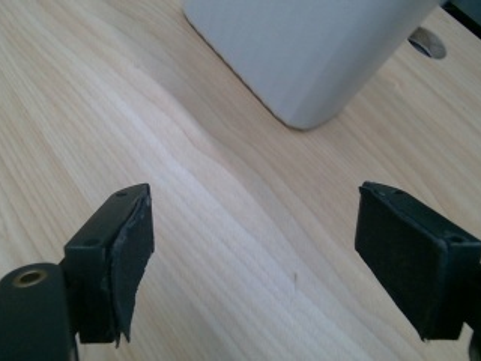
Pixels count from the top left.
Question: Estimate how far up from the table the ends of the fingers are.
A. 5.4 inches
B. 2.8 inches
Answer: B.

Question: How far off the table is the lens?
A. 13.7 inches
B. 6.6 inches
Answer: B.

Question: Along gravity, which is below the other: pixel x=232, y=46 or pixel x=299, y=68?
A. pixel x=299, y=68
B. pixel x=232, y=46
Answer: B.

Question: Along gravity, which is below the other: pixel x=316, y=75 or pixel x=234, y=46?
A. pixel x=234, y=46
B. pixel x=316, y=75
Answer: A.

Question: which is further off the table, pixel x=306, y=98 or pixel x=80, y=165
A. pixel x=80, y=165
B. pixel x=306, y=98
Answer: B.

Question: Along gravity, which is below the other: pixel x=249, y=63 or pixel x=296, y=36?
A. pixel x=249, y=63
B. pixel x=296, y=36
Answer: A.

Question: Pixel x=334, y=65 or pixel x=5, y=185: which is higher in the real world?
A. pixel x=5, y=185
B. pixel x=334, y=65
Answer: B.

